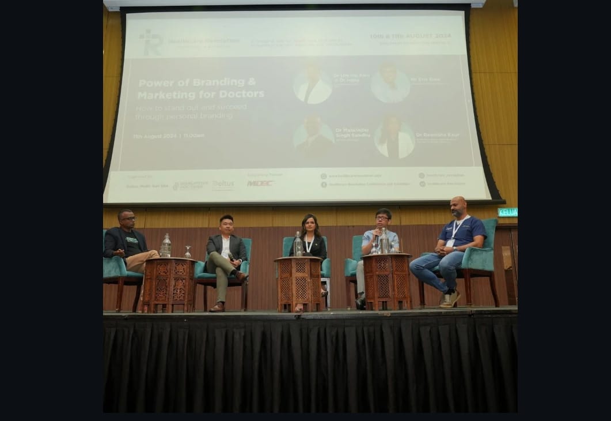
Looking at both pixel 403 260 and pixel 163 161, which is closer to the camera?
pixel 403 260

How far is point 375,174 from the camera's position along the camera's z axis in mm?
5559

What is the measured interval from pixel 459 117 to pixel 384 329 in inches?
147

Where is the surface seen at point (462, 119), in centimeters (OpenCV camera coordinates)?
(192, -111, 574)

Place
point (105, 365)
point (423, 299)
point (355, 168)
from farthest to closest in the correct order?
point (355, 168) > point (423, 299) > point (105, 365)

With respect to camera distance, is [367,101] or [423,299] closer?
[423,299]

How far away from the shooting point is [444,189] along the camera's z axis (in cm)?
553

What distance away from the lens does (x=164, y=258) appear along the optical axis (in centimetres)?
370

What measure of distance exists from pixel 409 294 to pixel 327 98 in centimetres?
300

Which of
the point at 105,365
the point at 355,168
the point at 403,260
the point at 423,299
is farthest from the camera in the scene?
the point at 355,168

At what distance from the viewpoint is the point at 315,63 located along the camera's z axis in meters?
5.84

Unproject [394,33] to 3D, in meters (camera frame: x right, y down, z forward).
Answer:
(1.13, -2.24, 5.94)

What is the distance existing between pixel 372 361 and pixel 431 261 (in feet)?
4.96

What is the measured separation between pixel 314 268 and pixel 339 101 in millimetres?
2822

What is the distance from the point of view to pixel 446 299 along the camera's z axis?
163 inches

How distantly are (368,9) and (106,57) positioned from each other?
3457 millimetres

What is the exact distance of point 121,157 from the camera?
5.63 meters

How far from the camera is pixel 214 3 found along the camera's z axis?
5.96 m

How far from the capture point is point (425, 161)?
5582mm

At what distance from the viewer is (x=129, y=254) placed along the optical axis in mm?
4320

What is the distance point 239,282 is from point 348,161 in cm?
207

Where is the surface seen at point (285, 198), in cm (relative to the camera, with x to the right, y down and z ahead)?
(-24, -14, 550)

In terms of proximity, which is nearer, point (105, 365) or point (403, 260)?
point (105, 365)
